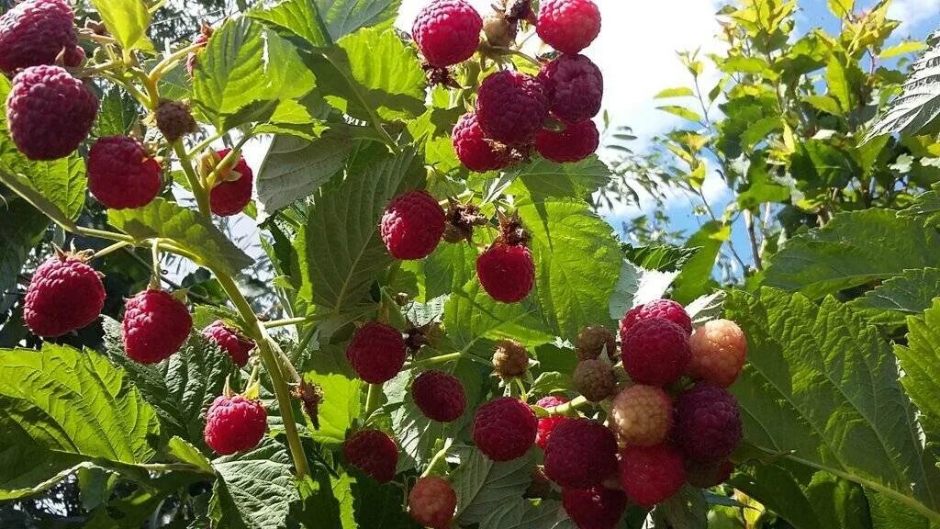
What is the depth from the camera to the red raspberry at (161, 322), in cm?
19.4
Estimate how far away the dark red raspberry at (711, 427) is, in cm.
18.0
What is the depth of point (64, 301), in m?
0.193
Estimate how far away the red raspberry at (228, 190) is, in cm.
22.1
